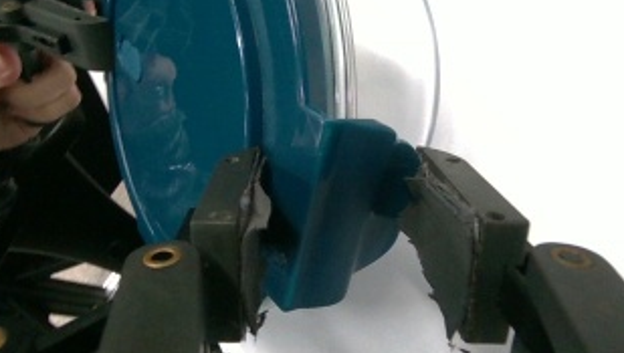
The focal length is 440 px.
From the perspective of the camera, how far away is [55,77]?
25.0 centimetres

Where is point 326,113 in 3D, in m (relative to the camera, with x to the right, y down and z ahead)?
(0.003, -0.013, 0.088)

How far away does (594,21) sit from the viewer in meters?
0.152

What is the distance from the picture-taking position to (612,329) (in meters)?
0.054

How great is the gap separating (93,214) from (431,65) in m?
0.417

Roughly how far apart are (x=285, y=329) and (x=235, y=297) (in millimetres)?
124

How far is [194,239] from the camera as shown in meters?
0.070

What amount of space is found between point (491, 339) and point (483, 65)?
0.410ft

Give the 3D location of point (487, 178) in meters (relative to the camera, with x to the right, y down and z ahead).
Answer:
(0.062, 0.001, 0.157)

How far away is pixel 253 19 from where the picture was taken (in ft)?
0.320

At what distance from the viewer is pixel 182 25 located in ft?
0.454

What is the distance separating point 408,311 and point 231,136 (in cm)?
9.0

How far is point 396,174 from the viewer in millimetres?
97

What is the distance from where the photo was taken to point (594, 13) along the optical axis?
0.153m

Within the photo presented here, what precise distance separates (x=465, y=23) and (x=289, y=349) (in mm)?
155

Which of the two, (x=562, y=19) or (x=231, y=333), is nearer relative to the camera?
(x=231, y=333)

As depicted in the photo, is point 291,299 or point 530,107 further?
point 530,107

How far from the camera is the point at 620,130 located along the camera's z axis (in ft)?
0.448

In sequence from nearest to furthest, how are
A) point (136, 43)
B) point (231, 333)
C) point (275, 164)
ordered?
point (231, 333)
point (275, 164)
point (136, 43)

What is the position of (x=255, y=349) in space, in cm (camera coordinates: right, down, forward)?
(-2.5, 7.6, 19.5)

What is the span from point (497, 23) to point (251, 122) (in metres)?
0.126

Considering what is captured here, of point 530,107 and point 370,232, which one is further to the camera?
point 530,107

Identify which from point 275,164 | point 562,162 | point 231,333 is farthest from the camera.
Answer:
point 562,162
